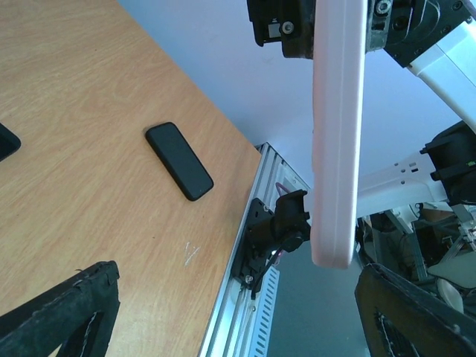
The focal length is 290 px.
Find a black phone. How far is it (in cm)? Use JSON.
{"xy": [166, 139], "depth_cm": 52.2}
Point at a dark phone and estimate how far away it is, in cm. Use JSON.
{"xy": [10, 143], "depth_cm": 34.3}
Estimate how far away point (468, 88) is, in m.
0.273
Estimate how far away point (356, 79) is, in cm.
7.8
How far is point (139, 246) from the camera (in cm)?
41.2
